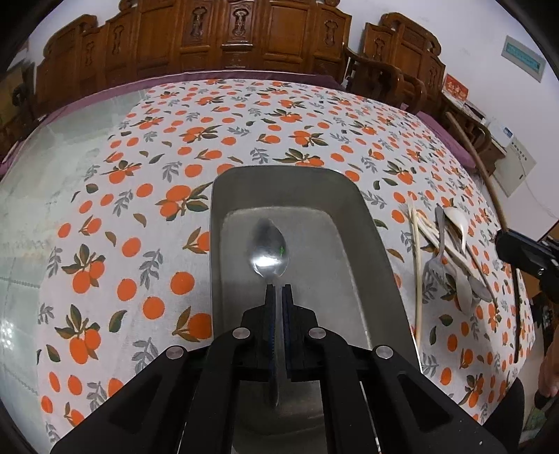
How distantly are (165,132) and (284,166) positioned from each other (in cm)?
23.1

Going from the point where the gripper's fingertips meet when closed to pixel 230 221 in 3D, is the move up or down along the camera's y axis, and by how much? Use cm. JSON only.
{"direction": "up", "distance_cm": 5.0}

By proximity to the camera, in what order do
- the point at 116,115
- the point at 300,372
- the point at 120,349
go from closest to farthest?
1. the point at 300,372
2. the point at 120,349
3. the point at 116,115

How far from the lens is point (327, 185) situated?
0.194 meters

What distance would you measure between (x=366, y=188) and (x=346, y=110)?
0.908 ft

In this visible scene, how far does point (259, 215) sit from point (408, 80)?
3.000ft

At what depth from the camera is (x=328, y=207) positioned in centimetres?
21.6

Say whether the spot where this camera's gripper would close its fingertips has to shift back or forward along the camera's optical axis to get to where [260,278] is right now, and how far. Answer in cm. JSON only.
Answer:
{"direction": "forward", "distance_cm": 4.3}

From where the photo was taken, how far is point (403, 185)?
0.938 feet

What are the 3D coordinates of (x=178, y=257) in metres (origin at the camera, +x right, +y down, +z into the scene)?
(-0.088, 0.017, 0.174)

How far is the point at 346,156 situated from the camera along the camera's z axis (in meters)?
0.298

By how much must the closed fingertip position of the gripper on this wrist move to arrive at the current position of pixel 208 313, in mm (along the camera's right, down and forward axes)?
(-54, 24, 23)

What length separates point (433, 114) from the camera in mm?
1066

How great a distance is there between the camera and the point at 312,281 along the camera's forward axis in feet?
0.590

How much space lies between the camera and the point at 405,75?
0.581 m

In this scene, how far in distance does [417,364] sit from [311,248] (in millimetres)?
136

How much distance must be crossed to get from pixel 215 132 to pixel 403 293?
0.322 meters

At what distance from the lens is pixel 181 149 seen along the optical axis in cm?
25.2

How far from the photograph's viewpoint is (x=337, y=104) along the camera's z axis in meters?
0.427

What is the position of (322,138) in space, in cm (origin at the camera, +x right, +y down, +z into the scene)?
(6.9, -16.0, 31.5)

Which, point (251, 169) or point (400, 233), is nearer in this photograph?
point (251, 169)

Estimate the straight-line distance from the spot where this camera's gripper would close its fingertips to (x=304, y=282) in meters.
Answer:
0.053

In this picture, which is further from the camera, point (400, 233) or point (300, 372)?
point (400, 233)

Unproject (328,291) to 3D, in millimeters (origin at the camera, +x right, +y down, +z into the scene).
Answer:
(43, 46, 177)

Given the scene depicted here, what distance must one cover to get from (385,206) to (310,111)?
25.3cm

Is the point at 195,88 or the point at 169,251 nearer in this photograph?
the point at 169,251

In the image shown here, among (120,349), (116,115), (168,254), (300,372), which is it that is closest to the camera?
(300,372)
